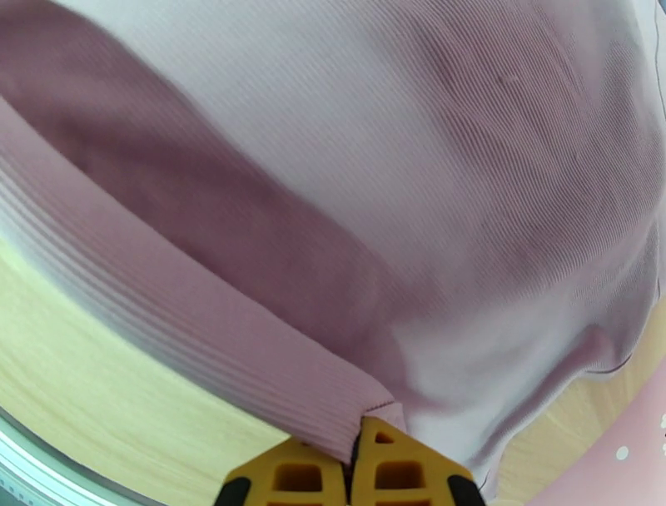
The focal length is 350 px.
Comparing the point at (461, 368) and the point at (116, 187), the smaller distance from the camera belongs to the point at (116, 187).
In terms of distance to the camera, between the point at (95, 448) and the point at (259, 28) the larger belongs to the point at (95, 448).
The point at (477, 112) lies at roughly 10 centimeters from the camera.
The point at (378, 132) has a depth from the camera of 10 centimeters.
